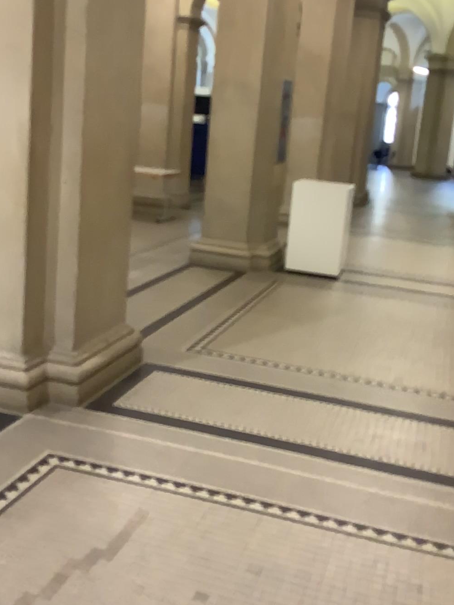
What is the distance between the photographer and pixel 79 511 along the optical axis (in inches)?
116

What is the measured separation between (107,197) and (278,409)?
5.14 feet

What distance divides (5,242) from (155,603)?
205cm

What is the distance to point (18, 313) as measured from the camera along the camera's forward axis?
381 centimetres

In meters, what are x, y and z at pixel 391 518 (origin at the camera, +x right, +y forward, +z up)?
(0.69, 3.07, -0.91)

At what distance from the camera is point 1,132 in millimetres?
3606

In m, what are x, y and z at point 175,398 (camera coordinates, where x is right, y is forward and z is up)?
(-0.29, 4.13, -0.54)

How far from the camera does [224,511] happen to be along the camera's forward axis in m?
3.03

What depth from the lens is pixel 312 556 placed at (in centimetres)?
278

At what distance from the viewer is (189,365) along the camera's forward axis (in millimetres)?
4647

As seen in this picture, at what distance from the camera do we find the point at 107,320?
14.4 ft

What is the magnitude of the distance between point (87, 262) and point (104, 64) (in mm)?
1099

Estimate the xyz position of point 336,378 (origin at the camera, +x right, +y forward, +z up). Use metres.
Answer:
(0.70, 4.59, -0.48)

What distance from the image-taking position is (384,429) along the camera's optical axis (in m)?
3.93

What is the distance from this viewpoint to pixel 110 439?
11.7 ft
